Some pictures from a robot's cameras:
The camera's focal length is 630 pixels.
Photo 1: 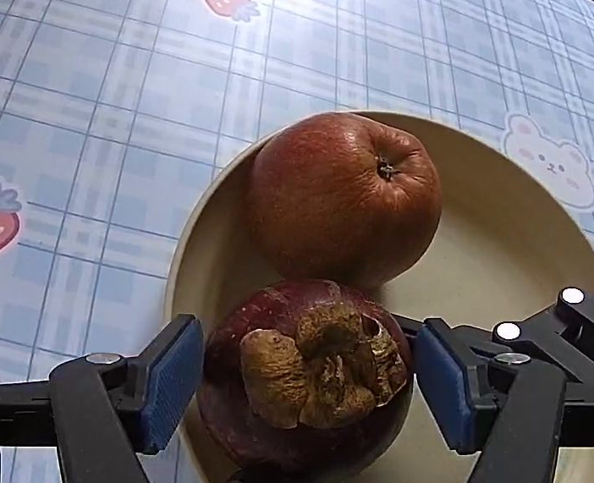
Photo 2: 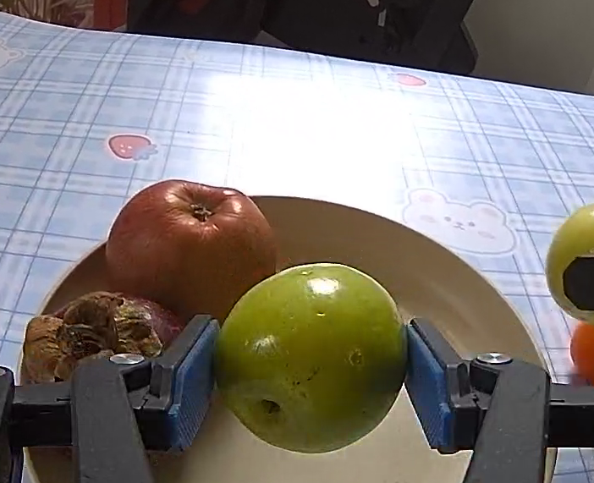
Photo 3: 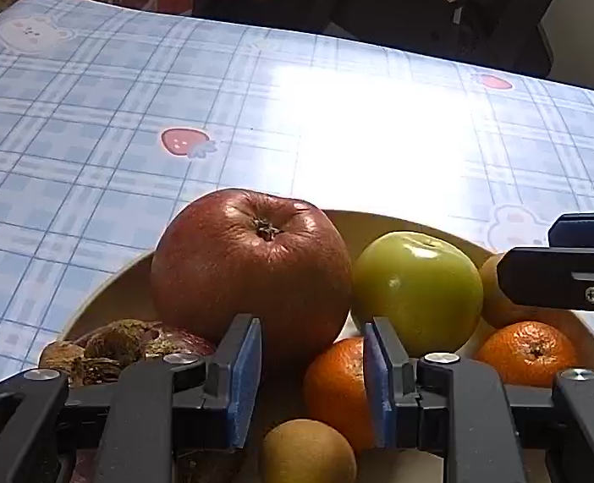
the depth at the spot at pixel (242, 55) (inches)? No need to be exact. Around 16 inches.
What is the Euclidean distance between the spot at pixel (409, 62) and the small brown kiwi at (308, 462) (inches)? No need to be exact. Around 13 inches.
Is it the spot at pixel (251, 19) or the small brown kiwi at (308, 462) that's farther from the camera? The spot at pixel (251, 19).
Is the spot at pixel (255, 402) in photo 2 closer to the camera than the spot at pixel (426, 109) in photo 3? Yes.
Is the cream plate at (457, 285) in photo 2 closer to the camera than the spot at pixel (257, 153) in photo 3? Yes.
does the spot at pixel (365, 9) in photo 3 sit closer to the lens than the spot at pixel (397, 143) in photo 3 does No.
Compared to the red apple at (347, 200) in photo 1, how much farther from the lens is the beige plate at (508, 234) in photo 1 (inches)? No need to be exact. Around 3 inches.
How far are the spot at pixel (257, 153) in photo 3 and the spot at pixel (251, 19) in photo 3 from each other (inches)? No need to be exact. Around 37 inches.
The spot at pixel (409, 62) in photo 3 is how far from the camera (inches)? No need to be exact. Around 17 inches.
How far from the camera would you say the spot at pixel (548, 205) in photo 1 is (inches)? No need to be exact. Around 10 inches.
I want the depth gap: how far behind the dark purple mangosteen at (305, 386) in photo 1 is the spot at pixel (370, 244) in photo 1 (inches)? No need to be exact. Around 2 inches.
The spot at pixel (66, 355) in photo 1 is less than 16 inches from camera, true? Yes.
